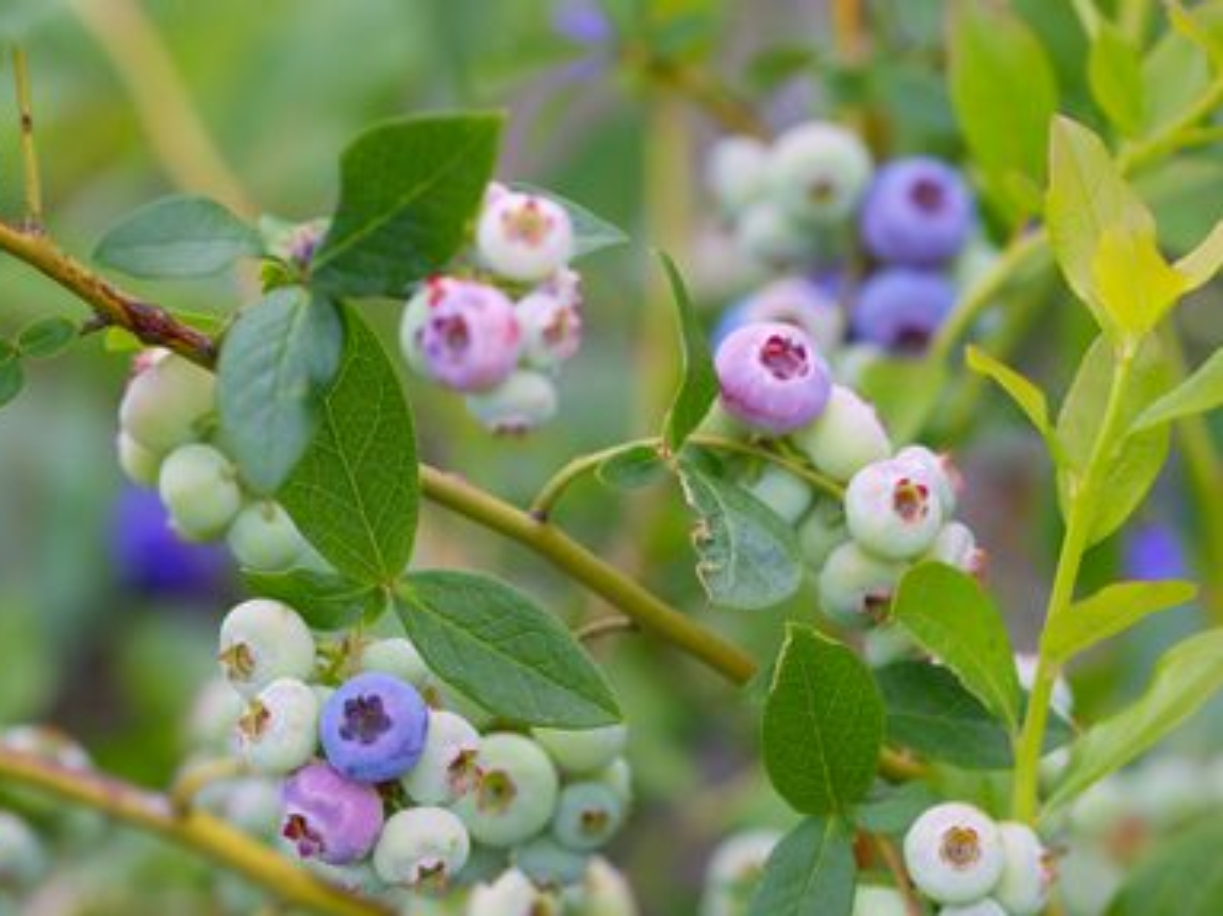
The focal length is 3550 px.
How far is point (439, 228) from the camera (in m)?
0.337
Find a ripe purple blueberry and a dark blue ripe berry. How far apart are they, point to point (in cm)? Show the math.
Ripe purple blueberry: pixel (771, 378), depth ≈ 36.8 cm
Dark blue ripe berry: pixel (375, 726), depth ≈ 35.1 cm
Difference across the image ≈ 5.4 cm
Depth difference = 36.8 − 35.1 = 1.7 cm
Distance = √(difference across the image² + depth difference²) = √(5.4² + 1.7²) = 5.7 cm
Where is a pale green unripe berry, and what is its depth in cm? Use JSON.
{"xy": [844, 435], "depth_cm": 37.4}
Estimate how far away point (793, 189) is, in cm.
50.5
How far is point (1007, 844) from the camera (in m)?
0.368
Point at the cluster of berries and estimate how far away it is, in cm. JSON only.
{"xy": [435, 809], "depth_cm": 35.9}
